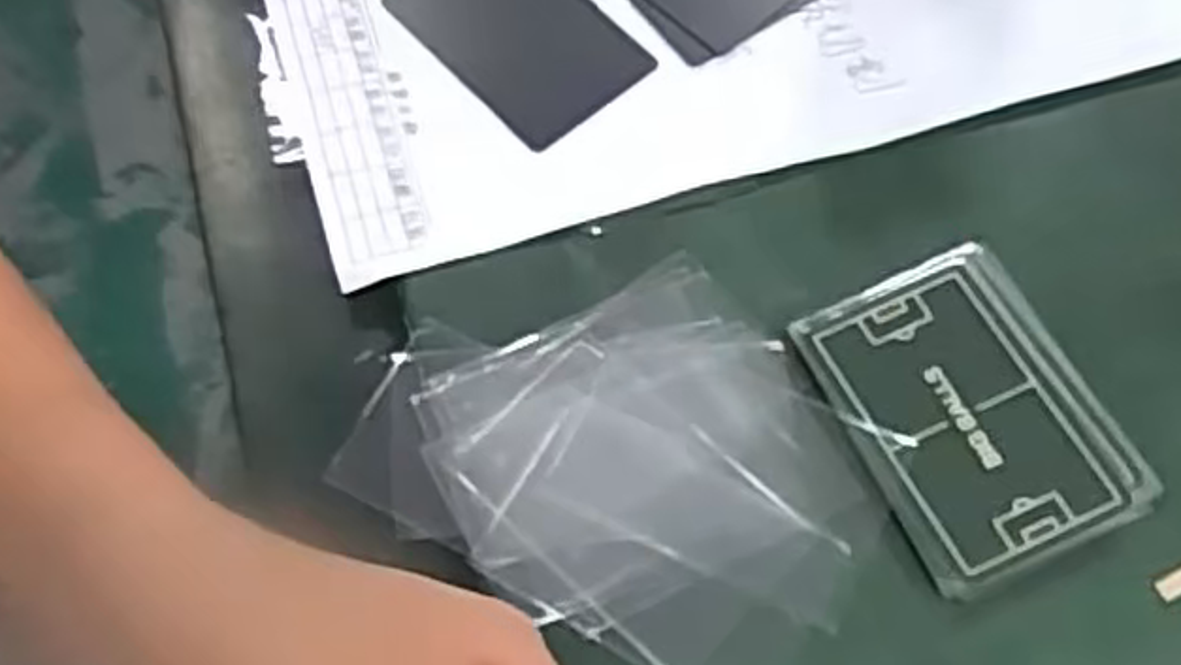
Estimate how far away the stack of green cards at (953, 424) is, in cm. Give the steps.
Edge pixels: (892, 276), (1061, 558)
Actual size ≈ 9.1 cm
Apparent size = sqrt((1061 - 892)^2 + (558 - 276)^2) = 329 px
Focal length ≈ 1270 px
Depth = focal length * actual size / apparent size = 1270 * 9.1 / 329 = 35.1 cm
